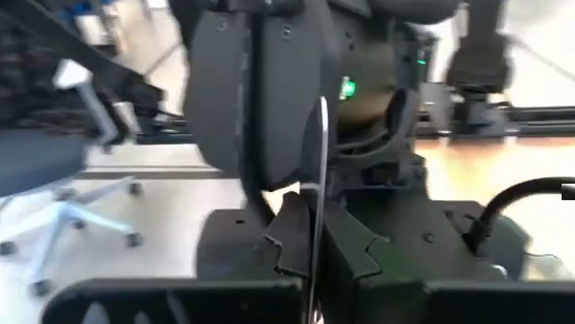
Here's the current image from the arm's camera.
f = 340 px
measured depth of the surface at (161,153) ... 2.10 m
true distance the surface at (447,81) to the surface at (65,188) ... 1.80 m
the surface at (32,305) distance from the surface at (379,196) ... 1.67 m
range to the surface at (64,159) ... 1.21 m
